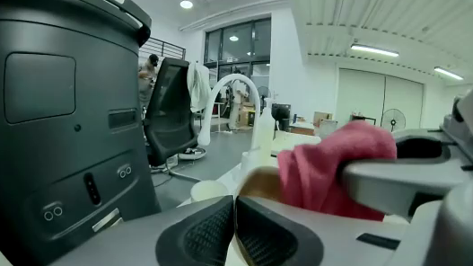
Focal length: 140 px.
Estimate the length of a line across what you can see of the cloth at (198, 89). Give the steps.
Actual span ≈ 29.3 cm
Opposite edges: (196, 62), (201, 109)
Apparent span = sqrt((201 - 196)^2 + (109 - 62)^2) = 47 px
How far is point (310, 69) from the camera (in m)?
4.18
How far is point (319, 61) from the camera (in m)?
4.00
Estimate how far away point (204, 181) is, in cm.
31.6
